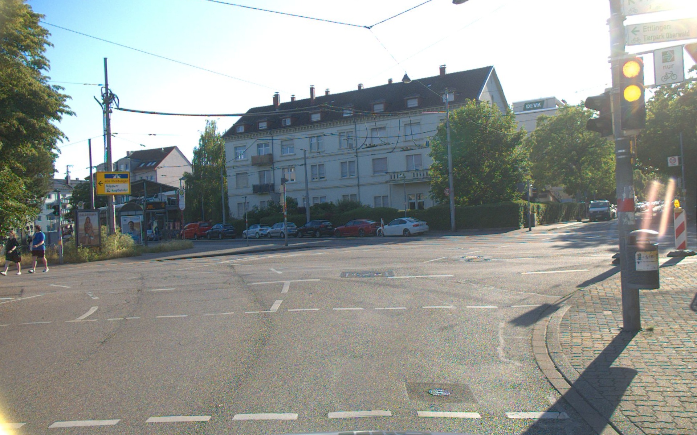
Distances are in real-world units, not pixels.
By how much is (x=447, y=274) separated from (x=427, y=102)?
56811 millimetres

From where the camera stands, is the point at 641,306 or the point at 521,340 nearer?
the point at 521,340

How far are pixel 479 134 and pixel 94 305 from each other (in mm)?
40962

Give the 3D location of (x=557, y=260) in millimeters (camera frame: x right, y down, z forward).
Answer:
(5442, 1191, 15729)

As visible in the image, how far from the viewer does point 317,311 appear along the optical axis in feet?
29.8

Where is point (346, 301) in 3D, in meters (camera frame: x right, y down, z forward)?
(-0.13, 1.41, 9.90)

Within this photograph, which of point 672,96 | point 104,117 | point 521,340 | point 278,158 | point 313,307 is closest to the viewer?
point 521,340

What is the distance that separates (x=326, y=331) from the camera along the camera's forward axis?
24.8 feet

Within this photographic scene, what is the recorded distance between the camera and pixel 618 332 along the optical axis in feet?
22.7

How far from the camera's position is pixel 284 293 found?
1117cm

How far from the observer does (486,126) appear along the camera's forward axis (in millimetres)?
50639

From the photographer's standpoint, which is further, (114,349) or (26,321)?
(26,321)

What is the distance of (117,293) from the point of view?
12.6 m

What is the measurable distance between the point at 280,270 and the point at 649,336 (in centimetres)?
1044

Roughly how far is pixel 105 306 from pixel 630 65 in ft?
30.3

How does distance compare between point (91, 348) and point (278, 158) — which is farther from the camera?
point (278, 158)

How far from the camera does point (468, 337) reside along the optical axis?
7.07 metres

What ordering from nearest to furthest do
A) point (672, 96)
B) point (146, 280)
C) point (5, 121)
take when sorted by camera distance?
point (146, 280), point (5, 121), point (672, 96)

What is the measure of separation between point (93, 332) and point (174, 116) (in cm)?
2467

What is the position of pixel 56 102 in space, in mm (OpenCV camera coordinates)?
(-17363, -6197, 34165)

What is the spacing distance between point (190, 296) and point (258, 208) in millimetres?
58028

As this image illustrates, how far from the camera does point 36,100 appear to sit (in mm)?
30789

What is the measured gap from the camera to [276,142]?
255 feet
